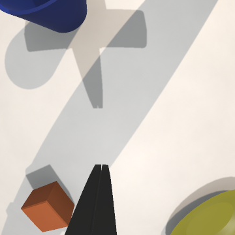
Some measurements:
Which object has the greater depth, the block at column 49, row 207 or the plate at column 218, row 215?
The plate.
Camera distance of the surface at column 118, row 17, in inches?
6.8 in.
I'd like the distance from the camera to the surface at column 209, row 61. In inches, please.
7.3 in.
